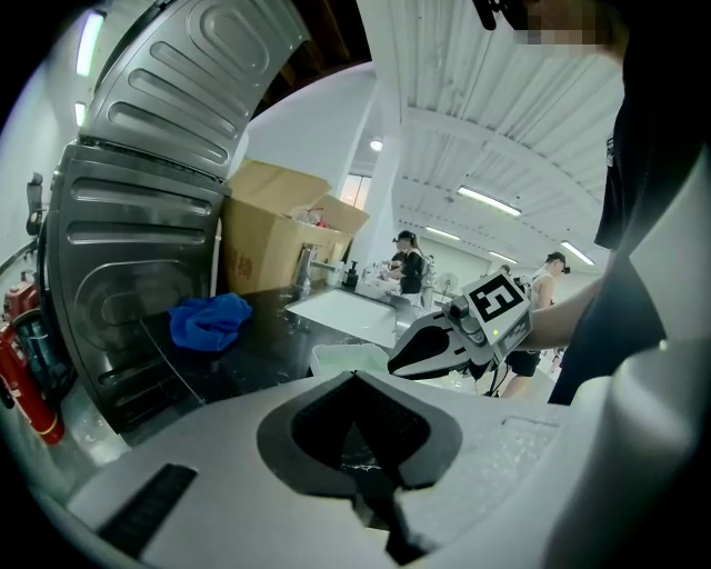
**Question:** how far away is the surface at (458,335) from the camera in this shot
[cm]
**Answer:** around 19.8 cm

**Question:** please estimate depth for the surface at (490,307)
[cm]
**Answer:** around 16.7 cm

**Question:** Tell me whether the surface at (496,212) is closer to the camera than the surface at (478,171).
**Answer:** no

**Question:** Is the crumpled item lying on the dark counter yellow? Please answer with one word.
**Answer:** No

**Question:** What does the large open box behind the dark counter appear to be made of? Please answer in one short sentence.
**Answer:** The box appears to be made of cardboard.

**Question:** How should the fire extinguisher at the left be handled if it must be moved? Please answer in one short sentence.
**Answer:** It should be kept upright and carried by its handle, with the safety pin left in place.

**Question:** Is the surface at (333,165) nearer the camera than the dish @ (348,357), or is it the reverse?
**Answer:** the dish @ (348,357)

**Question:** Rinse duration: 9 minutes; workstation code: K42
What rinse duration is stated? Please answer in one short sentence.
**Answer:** The stated rinse duration is 9 minutes.

